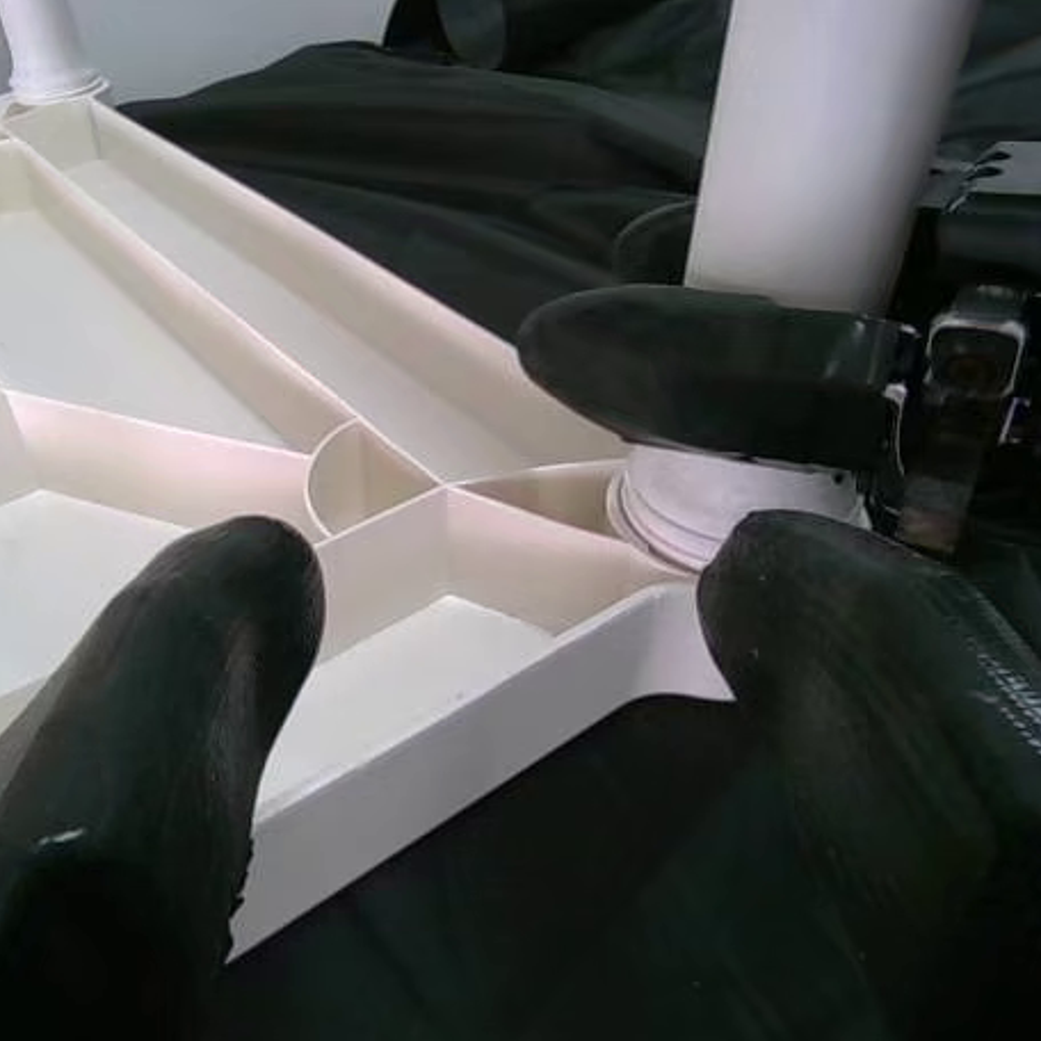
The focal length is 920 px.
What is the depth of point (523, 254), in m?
0.23
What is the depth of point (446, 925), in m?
0.10
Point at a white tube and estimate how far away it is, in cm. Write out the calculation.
Position in the image: (51, 67)
Edge pixels: (5, 34), (74, 18)
Span in the image = sqrt((74 - 5)**2 + (34 - 18)**2) = 71 px
True span ~ 2.1 cm
Depth = focal length * true span / span in the image = 920 * 2.1 / 71 = 27.2 cm
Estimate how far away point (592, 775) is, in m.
0.11
